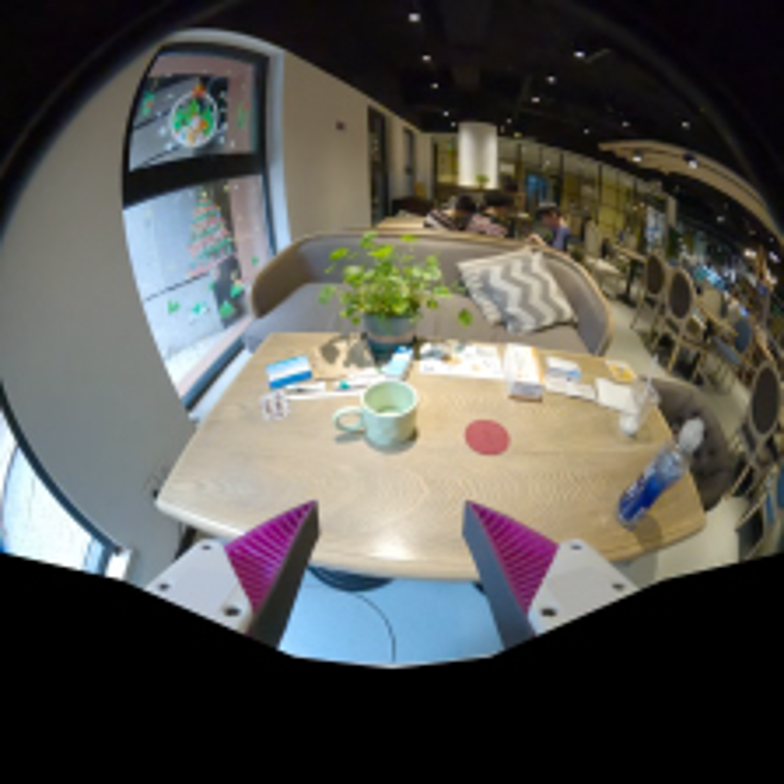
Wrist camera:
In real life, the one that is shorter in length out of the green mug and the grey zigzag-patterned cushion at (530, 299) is the green mug.
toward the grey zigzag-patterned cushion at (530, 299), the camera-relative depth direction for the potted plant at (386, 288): farther
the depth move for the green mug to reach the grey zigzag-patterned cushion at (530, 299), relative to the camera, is farther
